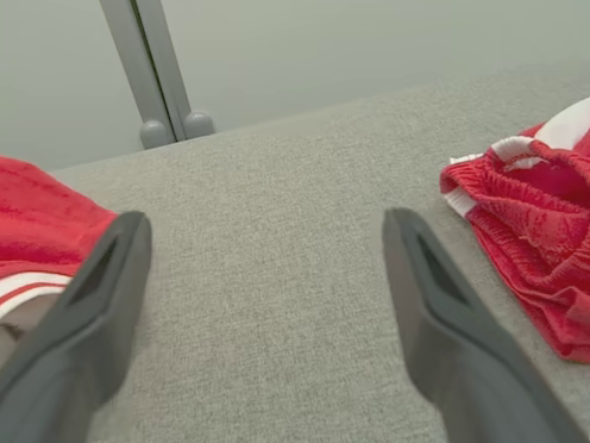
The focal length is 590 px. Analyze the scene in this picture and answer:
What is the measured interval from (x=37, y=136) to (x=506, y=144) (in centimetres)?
69.2

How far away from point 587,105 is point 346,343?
0.600 feet

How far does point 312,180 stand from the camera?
15.42 inches

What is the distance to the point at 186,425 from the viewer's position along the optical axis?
25.7 centimetres

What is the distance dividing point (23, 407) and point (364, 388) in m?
0.21

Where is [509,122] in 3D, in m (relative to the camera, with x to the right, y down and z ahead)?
(0.151, -0.071, 0.424)

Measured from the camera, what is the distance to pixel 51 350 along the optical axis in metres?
0.08

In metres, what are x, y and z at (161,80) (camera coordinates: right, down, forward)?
(-0.185, -0.195, 0.786)

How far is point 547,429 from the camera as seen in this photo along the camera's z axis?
0.228 ft

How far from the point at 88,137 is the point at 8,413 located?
0.81 metres

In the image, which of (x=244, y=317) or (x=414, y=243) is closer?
(x=414, y=243)

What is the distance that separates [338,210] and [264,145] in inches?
4.60

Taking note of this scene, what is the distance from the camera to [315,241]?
13.35 inches

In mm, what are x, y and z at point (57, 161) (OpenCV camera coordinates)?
(-344, -87, 819)

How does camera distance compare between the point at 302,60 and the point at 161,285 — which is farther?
the point at 302,60

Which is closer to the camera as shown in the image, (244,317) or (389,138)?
(244,317)

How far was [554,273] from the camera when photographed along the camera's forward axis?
10.04 inches

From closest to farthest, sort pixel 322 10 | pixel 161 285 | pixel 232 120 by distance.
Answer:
pixel 161 285 < pixel 322 10 < pixel 232 120

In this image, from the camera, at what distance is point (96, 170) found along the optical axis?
0.47m

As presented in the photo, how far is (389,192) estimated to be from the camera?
36.6 cm

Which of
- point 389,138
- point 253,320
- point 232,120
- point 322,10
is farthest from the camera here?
point 232,120

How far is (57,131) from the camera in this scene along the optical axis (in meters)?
0.80
